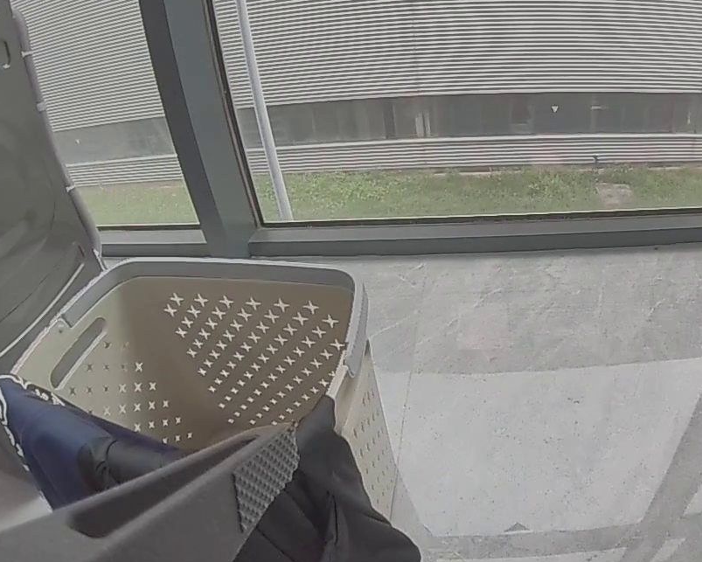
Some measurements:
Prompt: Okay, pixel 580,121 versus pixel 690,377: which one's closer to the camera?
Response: pixel 690,377

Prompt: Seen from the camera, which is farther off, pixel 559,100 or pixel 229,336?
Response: pixel 559,100

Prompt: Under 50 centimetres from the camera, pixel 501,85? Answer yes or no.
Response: No

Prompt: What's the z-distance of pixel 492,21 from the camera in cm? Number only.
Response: 81.9

